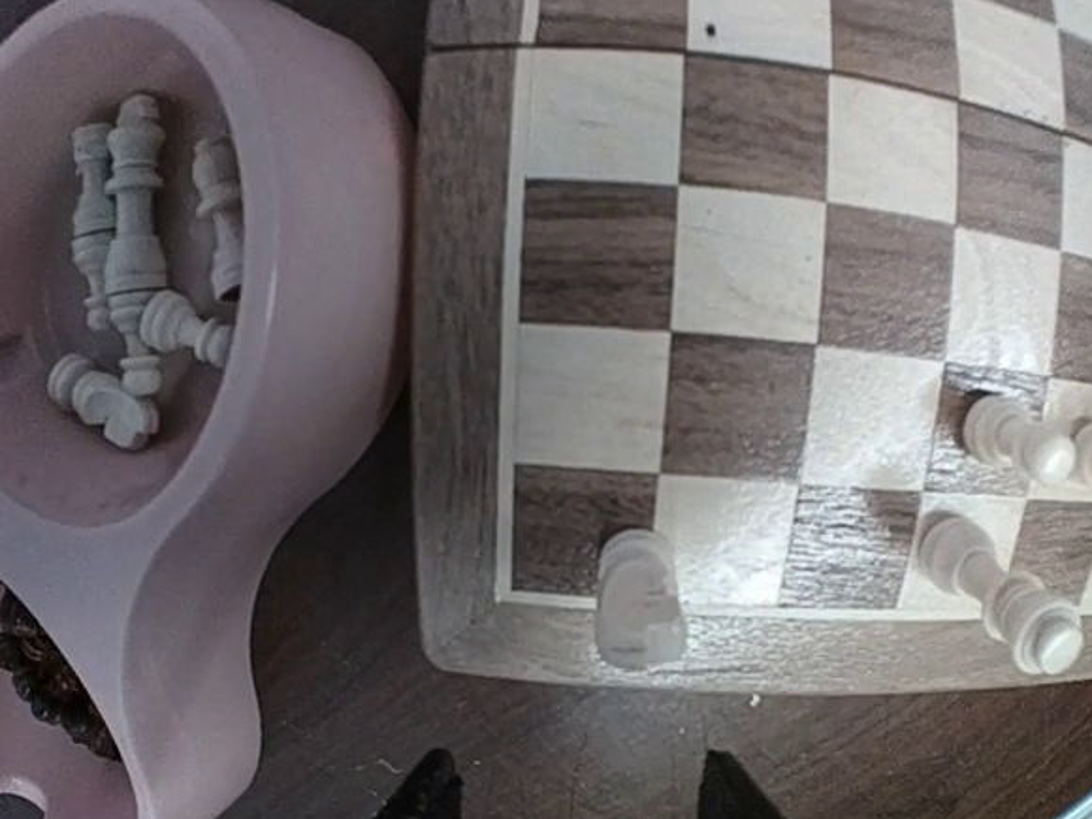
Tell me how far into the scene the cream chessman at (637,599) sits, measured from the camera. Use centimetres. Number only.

11.0

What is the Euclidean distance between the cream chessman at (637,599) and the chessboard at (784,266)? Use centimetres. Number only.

7.1

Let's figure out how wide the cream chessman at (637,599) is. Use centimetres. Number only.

1.5

